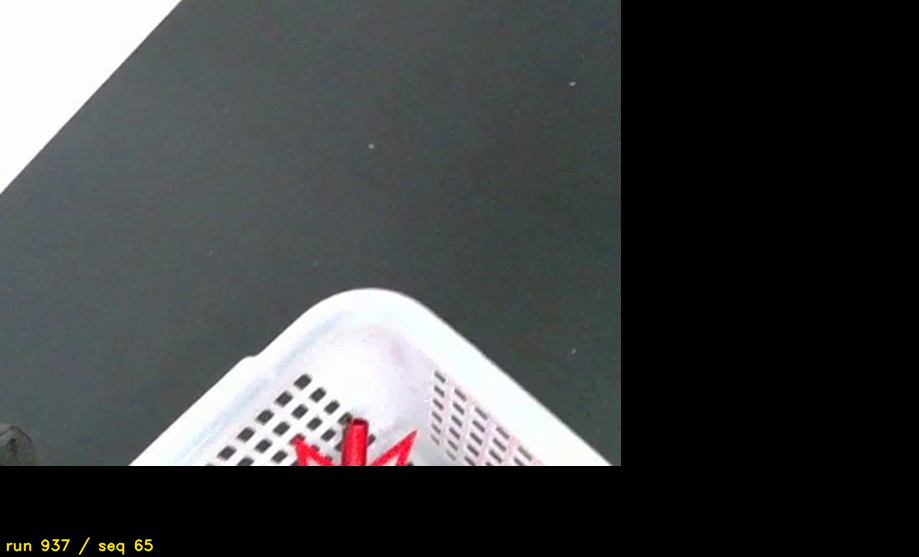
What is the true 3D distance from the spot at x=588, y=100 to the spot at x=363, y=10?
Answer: 17.6 cm
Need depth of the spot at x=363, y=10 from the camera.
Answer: 47.8 cm
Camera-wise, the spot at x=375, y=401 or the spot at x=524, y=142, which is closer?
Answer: the spot at x=375, y=401
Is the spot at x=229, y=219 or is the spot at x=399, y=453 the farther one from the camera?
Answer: the spot at x=229, y=219
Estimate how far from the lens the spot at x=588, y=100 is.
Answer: 38.9 cm
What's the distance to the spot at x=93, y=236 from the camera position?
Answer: 46.2 cm
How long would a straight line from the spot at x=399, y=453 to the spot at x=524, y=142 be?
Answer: 20.0 cm
